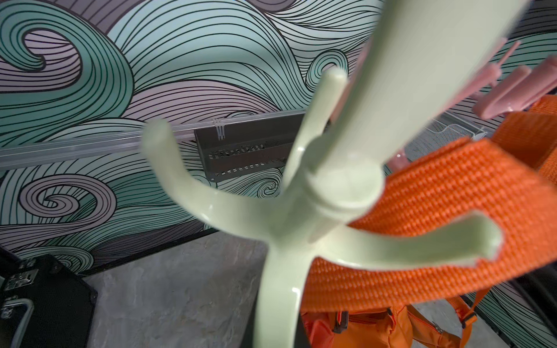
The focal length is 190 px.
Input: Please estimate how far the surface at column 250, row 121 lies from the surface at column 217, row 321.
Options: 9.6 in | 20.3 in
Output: 20.3 in
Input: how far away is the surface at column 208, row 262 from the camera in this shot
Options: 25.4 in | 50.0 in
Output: 25.4 in
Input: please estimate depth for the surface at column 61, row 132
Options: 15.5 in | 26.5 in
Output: 15.5 in
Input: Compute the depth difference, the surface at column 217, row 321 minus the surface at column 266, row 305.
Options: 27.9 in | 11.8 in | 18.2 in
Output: 18.2 in
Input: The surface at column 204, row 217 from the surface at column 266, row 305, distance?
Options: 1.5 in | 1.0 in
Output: 1.5 in
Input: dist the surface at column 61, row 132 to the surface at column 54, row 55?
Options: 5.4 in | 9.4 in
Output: 5.4 in
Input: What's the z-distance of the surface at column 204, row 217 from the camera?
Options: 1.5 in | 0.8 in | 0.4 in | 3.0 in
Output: 3.0 in
